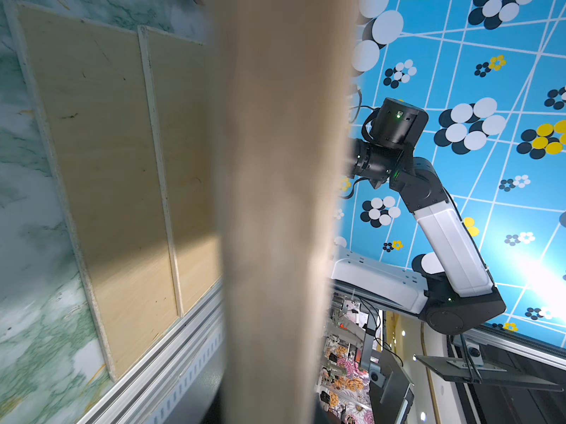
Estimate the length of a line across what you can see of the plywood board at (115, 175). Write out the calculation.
Real size ≈ 8.3 cm
Opposite edges: (58, 191), (156, 164)
Size in pixels = √((156 − 58)² + (191 − 164)²) = 102 px
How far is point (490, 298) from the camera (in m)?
0.400
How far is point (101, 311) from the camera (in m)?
0.217
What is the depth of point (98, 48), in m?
0.178
